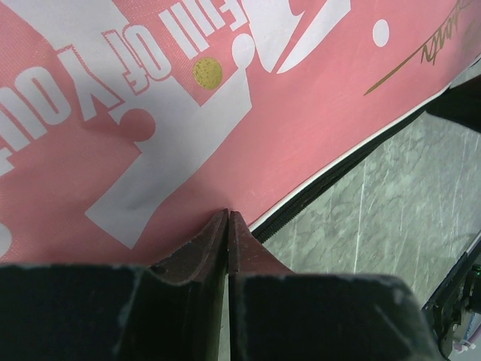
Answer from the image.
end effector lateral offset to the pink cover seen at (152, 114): Left by 0.028 m.
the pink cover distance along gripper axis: 0.012 m.
